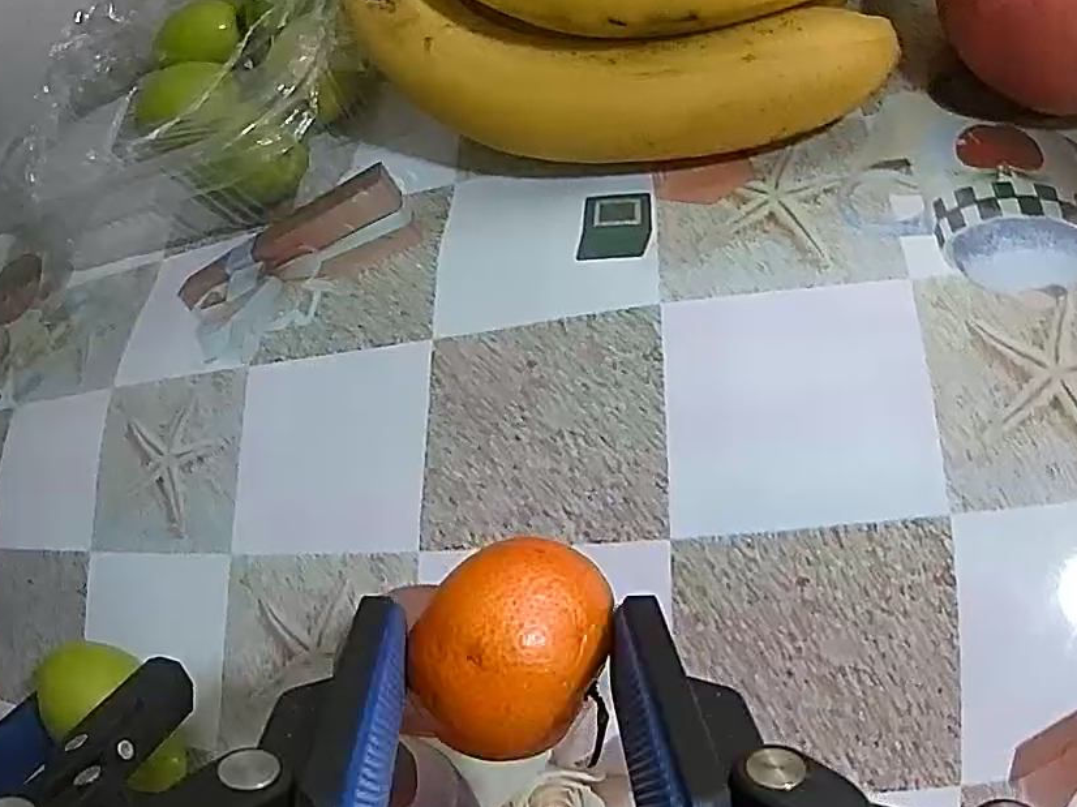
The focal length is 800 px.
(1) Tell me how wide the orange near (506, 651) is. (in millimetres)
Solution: 27 millimetres
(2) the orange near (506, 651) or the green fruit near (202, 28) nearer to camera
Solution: the orange
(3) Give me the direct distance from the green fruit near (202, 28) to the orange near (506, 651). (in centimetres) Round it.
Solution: 31 centimetres
